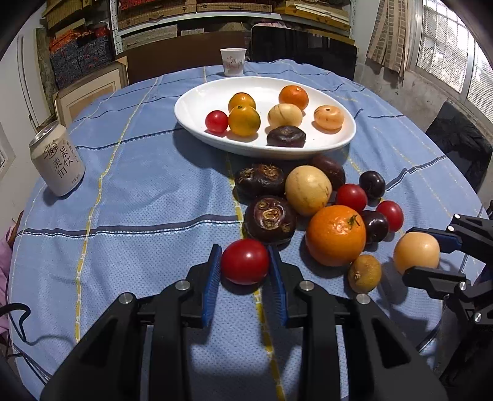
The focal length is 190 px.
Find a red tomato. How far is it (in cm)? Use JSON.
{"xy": [245, 261], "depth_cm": 10.6}
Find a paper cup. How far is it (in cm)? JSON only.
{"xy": [233, 62], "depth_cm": 40.5}
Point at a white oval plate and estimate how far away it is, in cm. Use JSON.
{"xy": [197, 108], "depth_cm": 25.1}
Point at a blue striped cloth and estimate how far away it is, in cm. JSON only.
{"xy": [139, 185], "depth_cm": 17.9}
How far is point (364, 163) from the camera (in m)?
0.21
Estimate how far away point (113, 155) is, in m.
0.22
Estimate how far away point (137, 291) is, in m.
0.11
